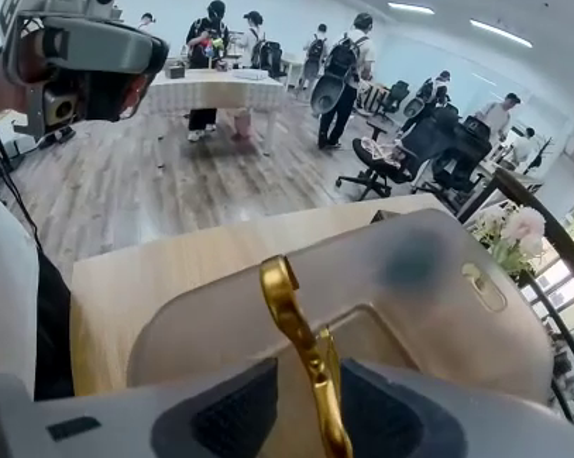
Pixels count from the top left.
Question: depth of point 463,260
[m] Number only.
Answer: 0.22

Question: Point 243,247 and point 337,124: which is further from the camera?
Answer: point 337,124

Question: camera to point 292,133 distance pls
[m] Number only.
Answer: 2.95

Question: Determine the distance from point 294,151 to point 313,144. [m] Number only.
Answer: 0.42

Question: closest to cam between point 498,254 and point 294,151?
Answer: point 498,254

Question: What's the spatial distance between point 337,124 and point 463,260 in m? Number only.
Answer: 2.94

Question: How much distance lies between point 498,254 and point 292,133, point to point in m? Number only.
Answer: 3.03

Question: i need the depth for point 313,144
[m] Number only.
Answer: 2.80

